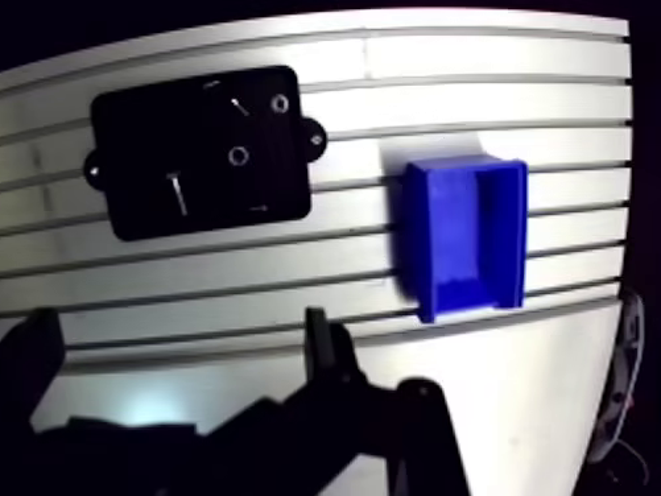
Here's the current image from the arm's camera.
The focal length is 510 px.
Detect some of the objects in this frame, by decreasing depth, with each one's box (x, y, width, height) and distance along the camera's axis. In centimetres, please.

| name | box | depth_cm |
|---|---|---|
| blue plastic bin | [401, 157, 127, 166] | 51.3 |
| metal bolt | [228, 146, 21, 20] | 48.0 |
| metal bolt | [270, 94, 19, 19] | 46.5 |

